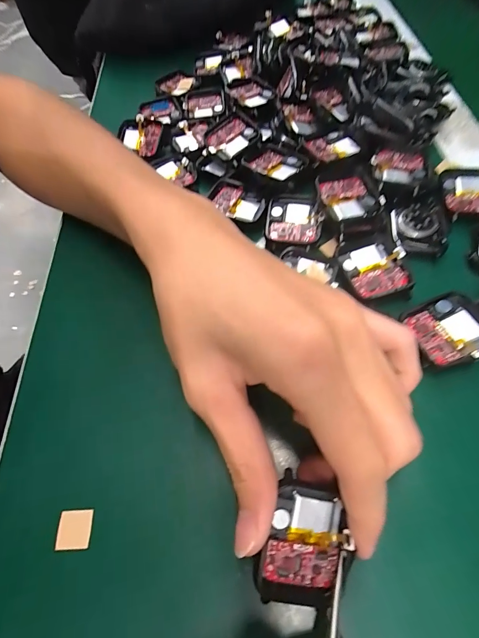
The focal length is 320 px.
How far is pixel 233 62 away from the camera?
0.986 feet

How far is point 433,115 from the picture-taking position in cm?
24.8

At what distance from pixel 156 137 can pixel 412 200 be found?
8.22 inches

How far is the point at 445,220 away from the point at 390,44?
0.227 meters

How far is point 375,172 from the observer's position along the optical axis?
22.1cm

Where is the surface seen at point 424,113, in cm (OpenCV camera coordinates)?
(14.0, -15.6, 24.5)

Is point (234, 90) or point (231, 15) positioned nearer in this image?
point (234, 90)

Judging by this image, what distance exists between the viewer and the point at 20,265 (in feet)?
4.140

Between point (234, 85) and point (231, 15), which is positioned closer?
point (234, 85)

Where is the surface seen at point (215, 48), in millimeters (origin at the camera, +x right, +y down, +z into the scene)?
(-25, -283, 338)

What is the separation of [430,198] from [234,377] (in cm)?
18.7

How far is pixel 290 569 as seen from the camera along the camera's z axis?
128 millimetres

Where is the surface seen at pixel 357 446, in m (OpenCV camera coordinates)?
(0.040, 0.043, 0.109)

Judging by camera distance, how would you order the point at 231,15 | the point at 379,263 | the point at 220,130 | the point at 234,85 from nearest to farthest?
the point at 379,263 < the point at 220,130 < the point at 234,85 < the point at 231,15

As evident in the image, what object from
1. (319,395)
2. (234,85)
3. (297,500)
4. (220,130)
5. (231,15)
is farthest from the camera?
(231,15)

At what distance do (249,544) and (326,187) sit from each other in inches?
8.10

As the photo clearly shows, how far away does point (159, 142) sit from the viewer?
10.90 inches

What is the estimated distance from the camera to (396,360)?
156 millimetres

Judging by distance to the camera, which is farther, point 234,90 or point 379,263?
point 234,90

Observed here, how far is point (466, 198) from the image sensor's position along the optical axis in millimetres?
217

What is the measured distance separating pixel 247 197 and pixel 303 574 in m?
0.219

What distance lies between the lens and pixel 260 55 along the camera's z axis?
11.24 inches

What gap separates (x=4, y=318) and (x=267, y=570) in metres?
1.349
